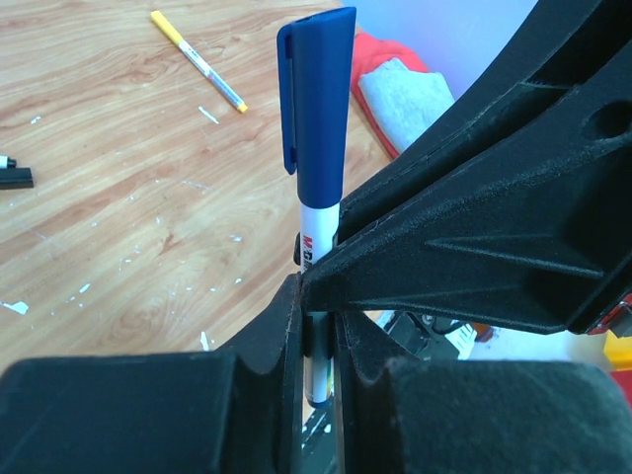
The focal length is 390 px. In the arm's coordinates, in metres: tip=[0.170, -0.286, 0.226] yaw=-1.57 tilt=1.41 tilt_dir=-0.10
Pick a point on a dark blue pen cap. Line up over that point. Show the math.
Dark blue pen cap: pixel (314, 44)
Going straight down, the gripper lands at: (320, 288)
Offset right in the picture ≈ -0.050 m
Offset up in the picture ≈ 0.009 m
Picture right, in the arm's axes = (cos(yaw), sin(yaw)) = (cos(-1.57), sin(-1.57)) = (0.001, -1.000)
Picture up, in the arm's axes = (-sin(yaw), cos(yaw)) = (1.000, 0.001)
Move = offset right × picture right + offset up × picture up = -0.050 × (0.001, -1.000) + 0.009 × (1.000, 0.001) = (0.009, 0.050) m
Target = tip + move = (0.170, -0.286) + (0.009, 0.050) = (0.179, -0.236) m
Length of the move = √(0.009² + 0.050²) = 0.051 m
Lined up already (within 0.02 m)? 0.051 ≥ 0.02, so no
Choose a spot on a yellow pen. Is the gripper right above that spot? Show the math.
Yellow pen: pixel (159, 19)
Going straight down, the gripper lands at: (320, 288)
Offset right in the picture ≈ -0.103 m
Offset up in the picture ≈ 0.354 m
Picture right, in the arm's axes = (cos(yaw), sin(yaw)) = (cos(-1.57), sin(-1.57)) = (0.001, -1.000)
Picture up, in the arm's axes = (-sin(yaw), cos(yaw)) = (1.000, 0.001)
Move = offset right × picture right + offset up × picture up = -0.103 × (0.001, -1.000) + 0.354 × (1.000, 0.001) = (0.354, 0.103) m
Target = tip + move = (0.170, -0.286) + (0.354, 0.103) = (0.524, -0.183) m
Length of the move = √(0.354² + 0.103²) = 0.369 m
Lined up (within 0.02 m)? 0.369 ≥ 0.02, so no
